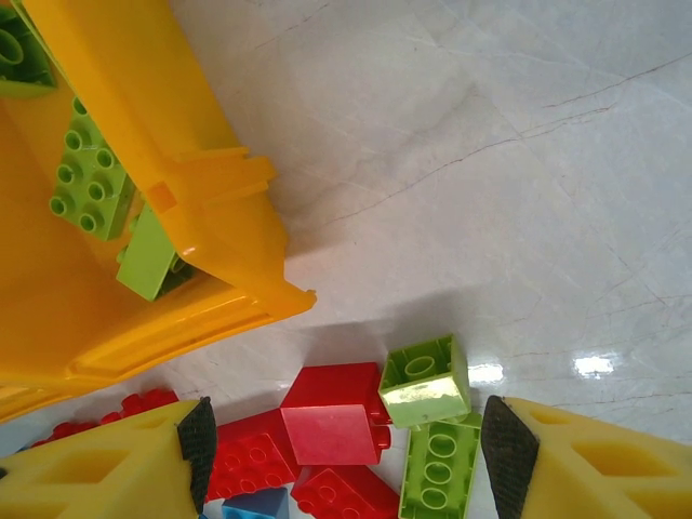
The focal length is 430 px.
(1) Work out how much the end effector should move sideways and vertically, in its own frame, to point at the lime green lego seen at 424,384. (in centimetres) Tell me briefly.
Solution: You'd move 3.0 centimetres right and 4.1 centimetres down.
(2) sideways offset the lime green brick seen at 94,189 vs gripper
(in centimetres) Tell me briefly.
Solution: Approximately 11.2 centimetres left.
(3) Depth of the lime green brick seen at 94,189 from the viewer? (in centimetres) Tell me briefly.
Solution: Around 18.7 centimetres.
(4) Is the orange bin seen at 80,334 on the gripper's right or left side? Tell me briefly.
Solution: Left, as far as I can tell.
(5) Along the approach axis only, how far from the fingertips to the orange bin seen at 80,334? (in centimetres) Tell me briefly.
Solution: 8.7 centimetres or so.
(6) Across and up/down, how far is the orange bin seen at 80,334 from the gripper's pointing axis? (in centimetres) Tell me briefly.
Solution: Move 11.9 centimetres left and 4.1 centimetres down.
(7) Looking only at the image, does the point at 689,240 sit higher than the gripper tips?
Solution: Yes.
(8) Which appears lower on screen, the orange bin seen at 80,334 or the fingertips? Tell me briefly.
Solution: In the camera image, the fingertips appear lower than the orange bin seen at 80,334.
